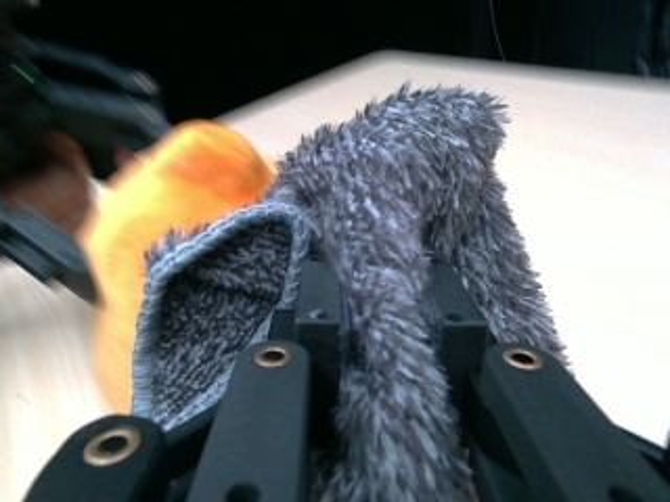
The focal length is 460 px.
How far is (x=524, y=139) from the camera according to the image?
0.402 meters

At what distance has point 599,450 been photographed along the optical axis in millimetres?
51

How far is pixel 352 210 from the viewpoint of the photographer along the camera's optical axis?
88 millimetres

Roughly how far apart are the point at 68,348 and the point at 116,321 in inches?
7.09

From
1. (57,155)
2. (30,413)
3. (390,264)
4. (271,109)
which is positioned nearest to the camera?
(390,264)

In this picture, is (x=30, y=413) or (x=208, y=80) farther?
(x=208, y=80)

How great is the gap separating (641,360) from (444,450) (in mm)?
186

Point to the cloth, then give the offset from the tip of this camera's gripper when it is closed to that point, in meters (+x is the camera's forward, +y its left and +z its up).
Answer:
[396,314], offset (-0.036, -0.004, -0.004)

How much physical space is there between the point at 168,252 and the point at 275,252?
0.022m

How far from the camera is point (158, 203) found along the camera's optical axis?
5.51 inches

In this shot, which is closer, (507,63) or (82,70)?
(82,70)

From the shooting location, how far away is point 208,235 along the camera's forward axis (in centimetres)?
9.4

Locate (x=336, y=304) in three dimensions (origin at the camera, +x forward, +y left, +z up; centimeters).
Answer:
(7.6, 0.0, -0.9)

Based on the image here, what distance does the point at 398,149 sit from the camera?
0.094 meters

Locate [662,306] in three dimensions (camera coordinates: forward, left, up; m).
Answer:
(0.228, -0.163, -0.028)

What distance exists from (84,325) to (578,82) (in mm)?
518

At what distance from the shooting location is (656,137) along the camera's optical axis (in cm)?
36.4

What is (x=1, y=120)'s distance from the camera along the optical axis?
18.2cm
